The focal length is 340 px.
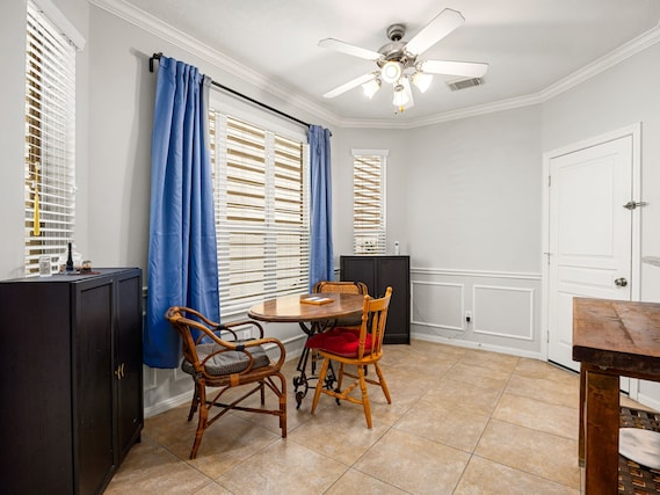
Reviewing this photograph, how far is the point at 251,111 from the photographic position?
10.6 feet

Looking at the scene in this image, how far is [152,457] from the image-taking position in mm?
1992

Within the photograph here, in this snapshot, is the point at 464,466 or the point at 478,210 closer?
the point at 464,466

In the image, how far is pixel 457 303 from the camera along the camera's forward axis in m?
4.25

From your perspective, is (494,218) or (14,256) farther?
(494,218)

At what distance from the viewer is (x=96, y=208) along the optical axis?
7.08 feet

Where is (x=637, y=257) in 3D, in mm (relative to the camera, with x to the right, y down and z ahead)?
(2549, 87, 2812)

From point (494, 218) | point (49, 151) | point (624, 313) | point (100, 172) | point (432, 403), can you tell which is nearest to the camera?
point (624, 313)

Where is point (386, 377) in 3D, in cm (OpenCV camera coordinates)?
(54, 125, 322)

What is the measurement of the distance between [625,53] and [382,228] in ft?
9.25

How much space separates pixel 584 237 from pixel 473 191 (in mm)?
1246

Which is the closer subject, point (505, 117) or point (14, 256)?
point (14, 256)

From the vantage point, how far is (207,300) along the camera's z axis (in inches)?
106

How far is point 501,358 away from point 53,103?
14.6 feet

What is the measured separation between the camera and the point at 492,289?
404cm

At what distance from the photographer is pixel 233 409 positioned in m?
2.41

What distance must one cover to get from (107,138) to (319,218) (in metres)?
2.20

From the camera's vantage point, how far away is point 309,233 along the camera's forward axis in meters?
3.96

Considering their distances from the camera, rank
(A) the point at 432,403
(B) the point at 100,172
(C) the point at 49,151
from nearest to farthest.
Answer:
1. (C) the point at 49,151
2. (B) the point at 100,172
3. (A) the point at 432,403

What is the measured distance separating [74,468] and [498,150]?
4507 mm

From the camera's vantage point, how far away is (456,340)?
4.25 meters

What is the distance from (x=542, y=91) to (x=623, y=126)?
102cm

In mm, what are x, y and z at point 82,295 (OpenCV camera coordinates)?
(-1064, 205, 1429)
